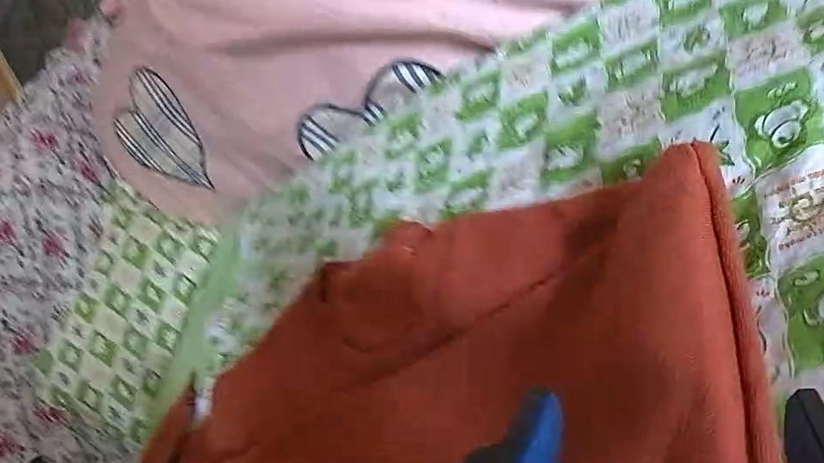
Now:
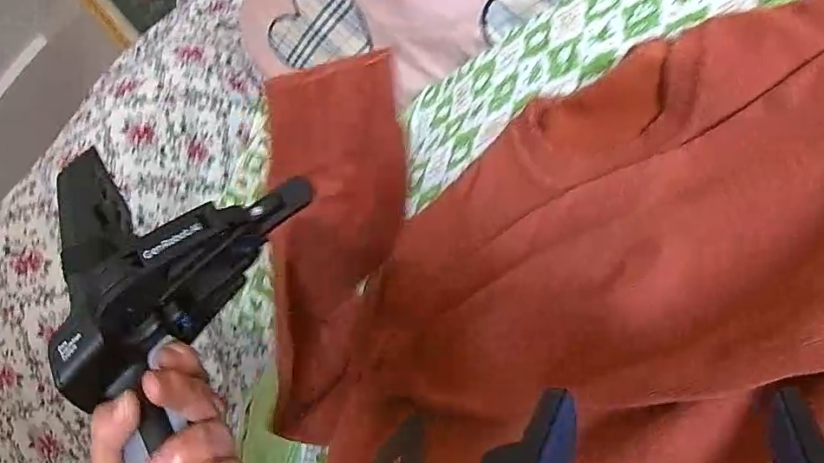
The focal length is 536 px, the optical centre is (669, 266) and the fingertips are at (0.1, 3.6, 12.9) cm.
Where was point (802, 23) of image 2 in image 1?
[551, 233]
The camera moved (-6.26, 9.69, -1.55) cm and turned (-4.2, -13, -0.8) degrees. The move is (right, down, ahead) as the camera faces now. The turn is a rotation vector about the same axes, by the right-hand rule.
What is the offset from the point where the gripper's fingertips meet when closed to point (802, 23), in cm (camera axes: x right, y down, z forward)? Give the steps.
In image 1: (551, 233)
Lens distortion: too large to triangulate
Depth ≈ 26.7 cm
Right of the camera ≈ 7.3 cm
Down from the camera ≈ -13.4 cm
Offset = (right, down, depth) - fingertips = (7.3, -13.4, 26.7) - (0.1, 3.6, 12.9) = (7.2, -17.0, 13.8) cm
If I closed now, would that point be between the fingertips? no
